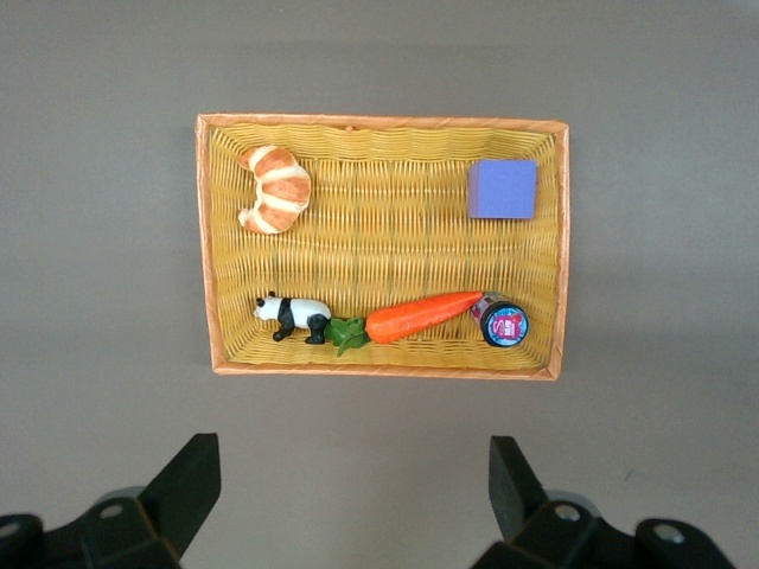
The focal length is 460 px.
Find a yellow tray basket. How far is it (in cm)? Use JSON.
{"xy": [386, 236], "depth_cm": 55.4}
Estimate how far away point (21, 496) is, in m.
0.601
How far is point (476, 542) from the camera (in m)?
0.614
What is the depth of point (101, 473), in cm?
59.8
